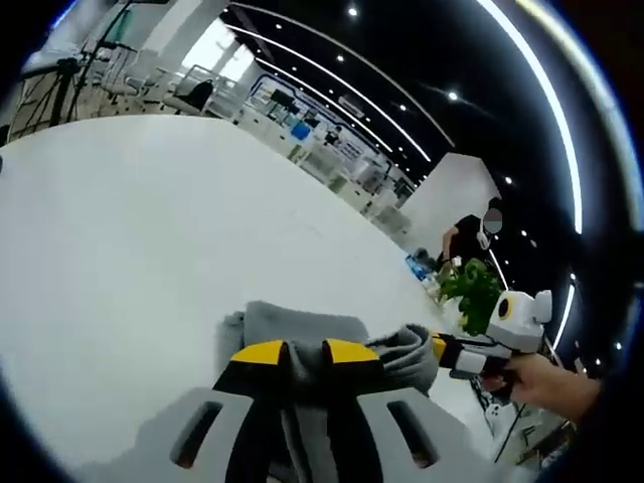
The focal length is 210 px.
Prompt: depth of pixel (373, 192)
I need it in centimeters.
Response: 350.9

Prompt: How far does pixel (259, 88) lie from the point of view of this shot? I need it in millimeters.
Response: 4731

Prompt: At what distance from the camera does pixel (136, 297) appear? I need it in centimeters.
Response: 11.9

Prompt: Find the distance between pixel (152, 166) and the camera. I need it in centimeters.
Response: 24.1

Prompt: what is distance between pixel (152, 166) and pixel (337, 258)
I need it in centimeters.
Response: 38.9

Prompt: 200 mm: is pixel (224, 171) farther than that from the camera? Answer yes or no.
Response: yes

